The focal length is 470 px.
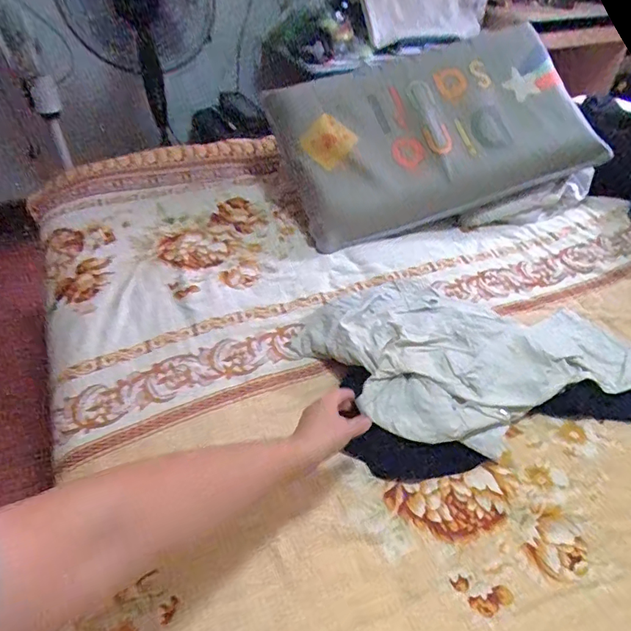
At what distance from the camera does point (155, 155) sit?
3.518 ft

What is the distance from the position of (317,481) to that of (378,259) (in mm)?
467

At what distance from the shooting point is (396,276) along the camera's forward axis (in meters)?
0.877

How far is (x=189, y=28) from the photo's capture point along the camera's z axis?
4.483 ft

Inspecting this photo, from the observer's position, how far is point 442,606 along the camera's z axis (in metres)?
0.508

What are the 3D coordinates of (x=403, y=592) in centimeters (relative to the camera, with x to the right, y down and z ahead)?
(9.7, 30.6, 51.8)

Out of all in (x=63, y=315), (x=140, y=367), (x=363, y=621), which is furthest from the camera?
(x=63, y=315)

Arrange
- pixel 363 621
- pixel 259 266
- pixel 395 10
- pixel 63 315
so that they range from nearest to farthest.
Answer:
pixel 363 621
pixel 63 315
pixel 259 266
pixel 395 10

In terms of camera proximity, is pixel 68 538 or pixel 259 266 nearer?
pixel 68 538

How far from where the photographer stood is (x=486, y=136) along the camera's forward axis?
3.228 feet

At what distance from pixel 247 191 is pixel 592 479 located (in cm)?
86.0

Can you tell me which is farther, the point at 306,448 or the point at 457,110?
the point at 457,110

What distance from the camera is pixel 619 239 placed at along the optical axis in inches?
38.26

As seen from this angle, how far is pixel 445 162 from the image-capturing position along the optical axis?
3.155ft

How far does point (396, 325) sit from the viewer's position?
0.733 meters

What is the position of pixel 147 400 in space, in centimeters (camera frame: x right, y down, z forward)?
(-24.2, 12.3, 67.5)

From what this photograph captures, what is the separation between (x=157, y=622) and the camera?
0.475 meters

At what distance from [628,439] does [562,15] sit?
181.5 cm

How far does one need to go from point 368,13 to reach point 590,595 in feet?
5.704

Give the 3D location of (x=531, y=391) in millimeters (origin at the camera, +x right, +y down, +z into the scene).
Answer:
(303, 107, 659)

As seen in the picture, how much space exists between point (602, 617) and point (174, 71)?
5.603ft

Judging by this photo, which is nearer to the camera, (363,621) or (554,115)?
(363,621)

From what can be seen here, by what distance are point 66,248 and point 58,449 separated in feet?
1.484
